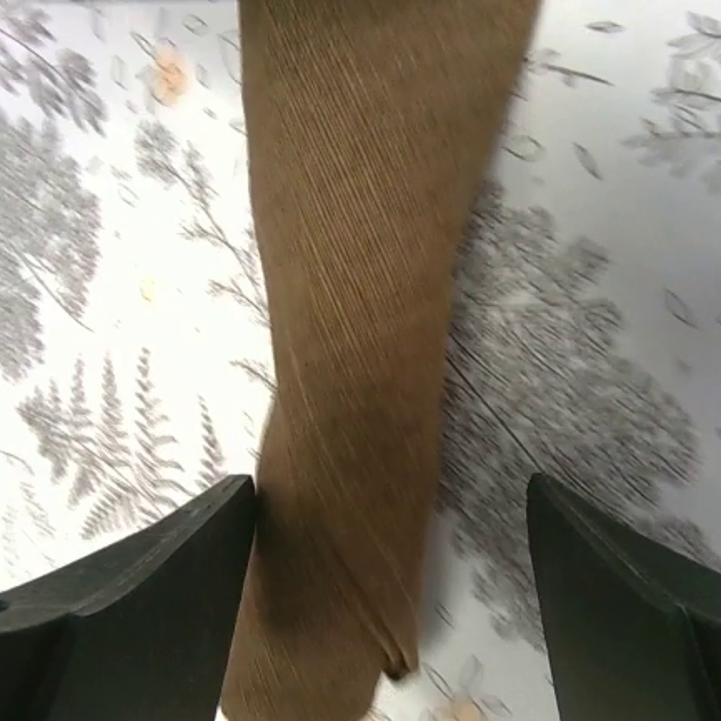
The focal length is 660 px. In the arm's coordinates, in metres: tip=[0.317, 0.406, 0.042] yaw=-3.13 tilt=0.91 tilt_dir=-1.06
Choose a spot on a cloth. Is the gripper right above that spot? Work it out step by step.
Cloth: pixel (373, 100)
Spot straight below the gripper: (389, 491)
Error right in the picture ~ 0.002 m
Error up in the picture ~ 0.082 m
Picture right, in the arm's axes = (cos(yaw), sin(yaw)) = (cos(-3.13), sin(-3.13)) = (-1.000, -0.012)
Picture up, in the arm's axes = (-sin(yaw), cos(yaw)) = (0.012, -1.000)
Move = error right * picture right + error up * picture up = 0.002 * (-1.000, -0.012) + 0.082 * (0.012, -1.000) = (-0.001, -0.082) m
New position = tip + move = (0.317, 0.406) + (-0.001, -0.082) = (0.316, 0.324) m
Length of the move = sqrt((-0.001)**2 + (-0.082)**2) = 0.082 m
Lined up (within 0.02 m)? 0.082 >= 0.02, so no
